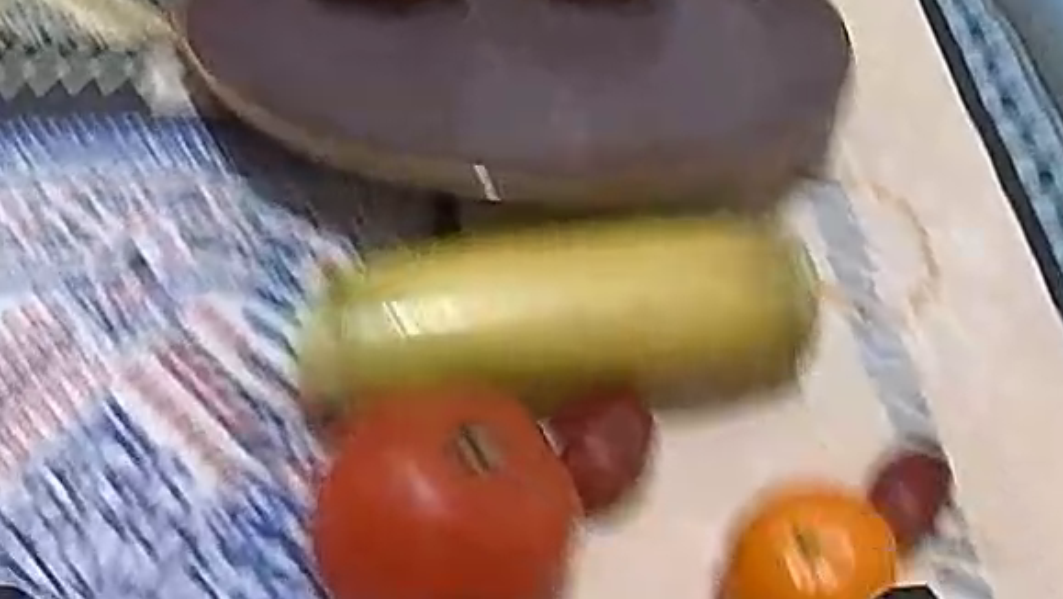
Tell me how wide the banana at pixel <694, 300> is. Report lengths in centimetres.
Somewhere near 3.8 centimetres.

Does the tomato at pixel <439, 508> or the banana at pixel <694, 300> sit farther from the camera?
Looks like the banana.

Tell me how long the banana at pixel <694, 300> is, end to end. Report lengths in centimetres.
My estimate is 10.9 centimetres.

